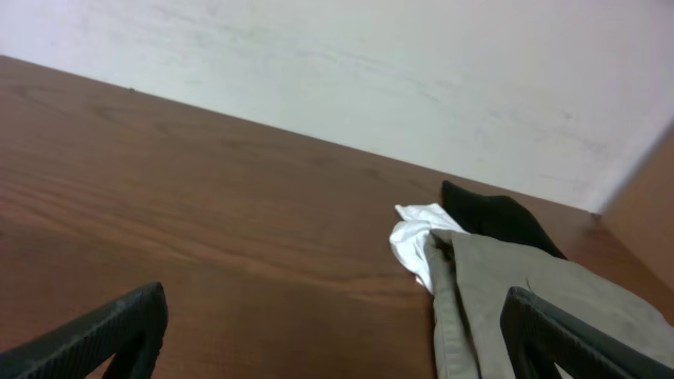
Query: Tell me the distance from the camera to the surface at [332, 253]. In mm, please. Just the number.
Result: 371
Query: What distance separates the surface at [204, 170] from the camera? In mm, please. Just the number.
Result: 441
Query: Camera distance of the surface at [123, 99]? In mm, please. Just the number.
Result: 546
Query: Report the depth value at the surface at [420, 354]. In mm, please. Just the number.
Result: 293
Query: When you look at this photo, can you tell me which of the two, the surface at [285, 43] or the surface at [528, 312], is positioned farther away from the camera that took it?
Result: surface at [285, 43]
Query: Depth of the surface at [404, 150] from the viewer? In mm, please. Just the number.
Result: 626
